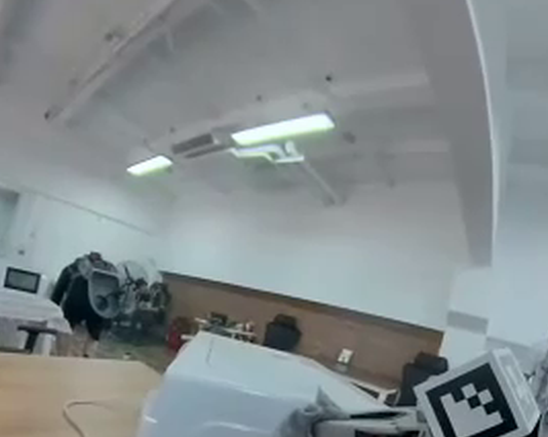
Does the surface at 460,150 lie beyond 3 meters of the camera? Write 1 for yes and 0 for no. 0
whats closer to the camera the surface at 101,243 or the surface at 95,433 the surface at 95,433
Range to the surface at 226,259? 5.0 meters
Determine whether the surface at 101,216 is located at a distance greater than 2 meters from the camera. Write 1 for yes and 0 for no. 1
